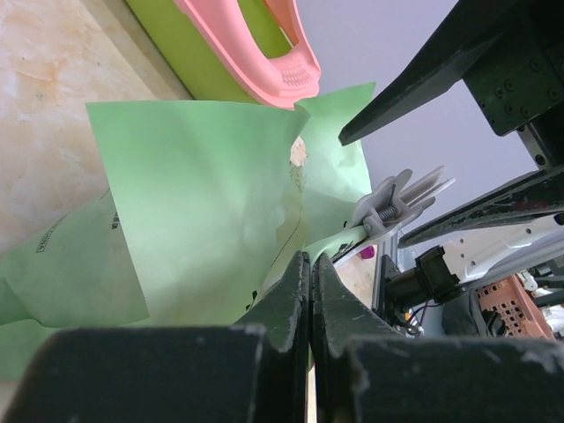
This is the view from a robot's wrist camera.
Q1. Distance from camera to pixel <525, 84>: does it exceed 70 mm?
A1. Yes

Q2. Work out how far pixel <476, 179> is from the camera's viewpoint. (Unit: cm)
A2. The camera is 85.3 cm from pixel <476, 179>.

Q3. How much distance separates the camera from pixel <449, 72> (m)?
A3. It's roughly 0.166 m from the lens.

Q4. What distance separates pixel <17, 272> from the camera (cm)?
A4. 19.8 cm.

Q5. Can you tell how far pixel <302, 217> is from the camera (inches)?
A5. Depth: 7.7 in.

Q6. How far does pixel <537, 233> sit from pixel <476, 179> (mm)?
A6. 445 mm or so.

